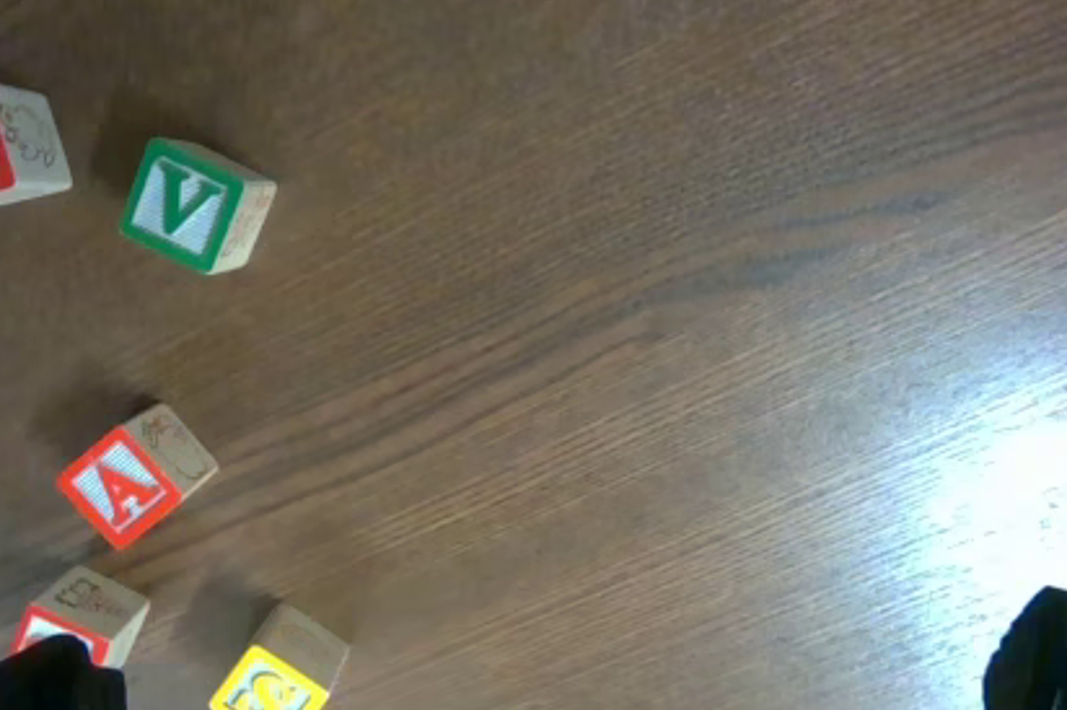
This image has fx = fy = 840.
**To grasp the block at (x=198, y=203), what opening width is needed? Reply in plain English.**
In reality, the block at (x=198, y=203) is 3.6 centimeters wide.

